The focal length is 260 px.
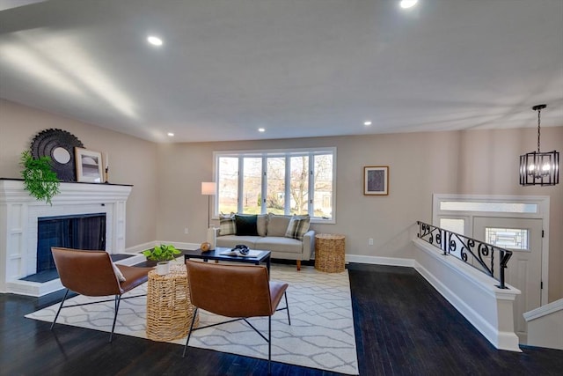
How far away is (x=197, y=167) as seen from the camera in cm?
591

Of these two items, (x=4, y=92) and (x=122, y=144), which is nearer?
(x=4, y=92)

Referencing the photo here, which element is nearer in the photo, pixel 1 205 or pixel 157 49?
pixel 157 49

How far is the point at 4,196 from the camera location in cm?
326

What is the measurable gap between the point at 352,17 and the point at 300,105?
1719 mm

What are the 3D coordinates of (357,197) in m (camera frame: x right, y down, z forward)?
(1.47, 0.19, 5.05)

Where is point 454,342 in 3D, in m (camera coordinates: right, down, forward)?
(1.55, 1.38, 2.34)

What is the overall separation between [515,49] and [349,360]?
9.12 feet

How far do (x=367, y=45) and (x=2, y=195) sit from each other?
14.7ft

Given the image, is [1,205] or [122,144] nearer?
[1,205]

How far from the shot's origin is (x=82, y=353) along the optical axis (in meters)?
2.09

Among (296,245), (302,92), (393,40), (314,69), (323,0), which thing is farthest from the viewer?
(296,245)

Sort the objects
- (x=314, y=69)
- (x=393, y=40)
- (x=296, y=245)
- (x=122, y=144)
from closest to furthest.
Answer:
1. (x=393, y=40)
2. (x=314, y=69)
3. (x=296, y=245)
4. (x=122, y=144)

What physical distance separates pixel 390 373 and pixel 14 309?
3.78 meters

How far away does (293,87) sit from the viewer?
9.51ft

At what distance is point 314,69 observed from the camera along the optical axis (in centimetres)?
247

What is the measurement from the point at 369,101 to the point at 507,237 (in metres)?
3.52

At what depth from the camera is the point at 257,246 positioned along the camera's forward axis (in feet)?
14.8

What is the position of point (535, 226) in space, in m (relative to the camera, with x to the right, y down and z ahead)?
(4.16, 0.63, 4.28)

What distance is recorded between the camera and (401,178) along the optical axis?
4.88m

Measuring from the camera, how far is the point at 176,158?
603 cm

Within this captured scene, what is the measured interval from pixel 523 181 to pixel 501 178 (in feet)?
3.74

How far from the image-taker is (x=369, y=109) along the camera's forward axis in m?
3.58
